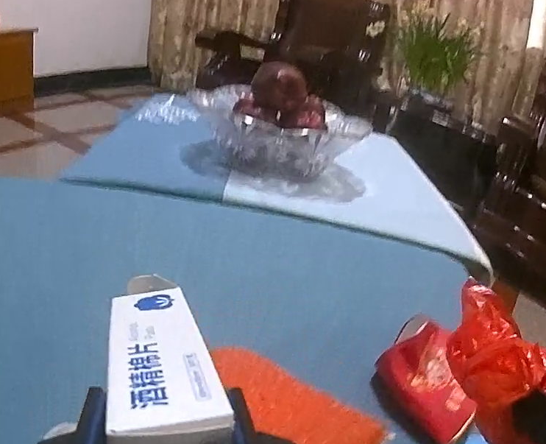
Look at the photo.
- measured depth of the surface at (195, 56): 352.7 cm.
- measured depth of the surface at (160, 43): 372.6 cm.
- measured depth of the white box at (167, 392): 10.1 cm.
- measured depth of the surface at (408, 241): 54.8 cm.
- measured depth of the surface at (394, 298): 42.0 cm.
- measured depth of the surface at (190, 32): 349.2 cm.
